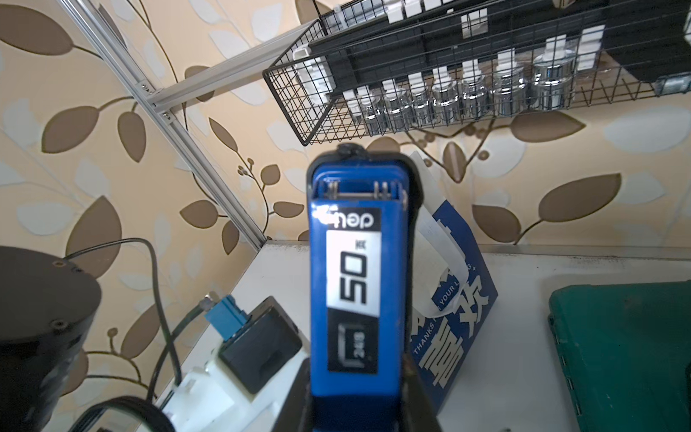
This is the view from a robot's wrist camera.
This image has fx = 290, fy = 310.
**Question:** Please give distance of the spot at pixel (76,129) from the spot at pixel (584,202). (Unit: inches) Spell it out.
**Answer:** thirty-five inches

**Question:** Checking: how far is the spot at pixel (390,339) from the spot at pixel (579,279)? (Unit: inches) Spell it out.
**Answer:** twenty inches

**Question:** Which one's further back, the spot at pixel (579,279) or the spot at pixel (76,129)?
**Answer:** the spot at pixel (76,129)

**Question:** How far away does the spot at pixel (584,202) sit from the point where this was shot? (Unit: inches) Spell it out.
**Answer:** seventeen inches

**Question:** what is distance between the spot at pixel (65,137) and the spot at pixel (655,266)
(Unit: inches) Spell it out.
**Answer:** thirty-nine inches

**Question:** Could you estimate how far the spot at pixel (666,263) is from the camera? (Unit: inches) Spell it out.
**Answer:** sixteen inches

